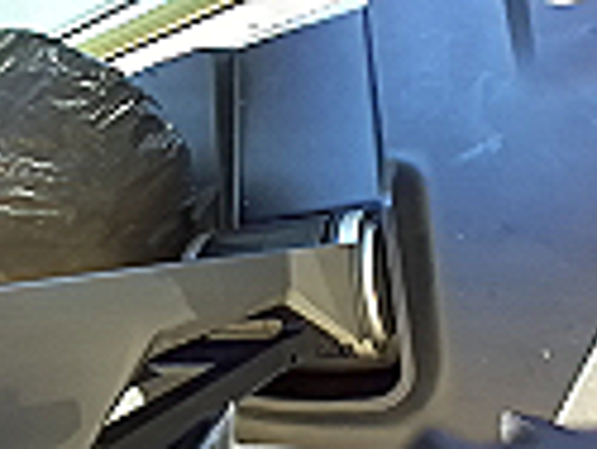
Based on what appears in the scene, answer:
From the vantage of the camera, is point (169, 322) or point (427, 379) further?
point (427, 379)

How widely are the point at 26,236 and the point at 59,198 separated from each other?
0.031 meters

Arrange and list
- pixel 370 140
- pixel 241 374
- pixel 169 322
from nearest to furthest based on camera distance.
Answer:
pixel 169 322 → pixel 241 374 → pixel 370 140

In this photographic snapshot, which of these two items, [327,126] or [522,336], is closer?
[522,336]

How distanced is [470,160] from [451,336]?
153mm

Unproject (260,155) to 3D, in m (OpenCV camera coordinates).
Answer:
(-0.044, -0.080, 0.498)

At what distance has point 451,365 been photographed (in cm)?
35.5

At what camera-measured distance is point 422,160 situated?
388mm

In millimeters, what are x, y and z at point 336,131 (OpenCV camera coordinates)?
(40, -97, 451)

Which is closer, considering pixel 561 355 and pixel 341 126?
pixel 561 355

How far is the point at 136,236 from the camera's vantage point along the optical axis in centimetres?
33.2

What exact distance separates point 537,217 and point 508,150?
0.201 ft

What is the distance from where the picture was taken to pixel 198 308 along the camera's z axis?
17.8 centimetres

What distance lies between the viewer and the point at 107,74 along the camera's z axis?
33.0 centimetres

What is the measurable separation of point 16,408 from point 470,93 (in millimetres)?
389

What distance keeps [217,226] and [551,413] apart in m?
0.355

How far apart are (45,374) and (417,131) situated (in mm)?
352

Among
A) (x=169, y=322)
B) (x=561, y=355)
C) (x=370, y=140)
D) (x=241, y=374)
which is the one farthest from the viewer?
(x=370, y=140)

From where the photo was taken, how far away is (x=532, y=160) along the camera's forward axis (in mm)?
356

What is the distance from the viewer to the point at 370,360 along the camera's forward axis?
363mm

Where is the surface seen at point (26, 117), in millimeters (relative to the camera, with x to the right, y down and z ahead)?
(-180, -71, 291)

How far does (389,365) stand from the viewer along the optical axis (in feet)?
1.188

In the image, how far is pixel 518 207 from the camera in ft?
1.163
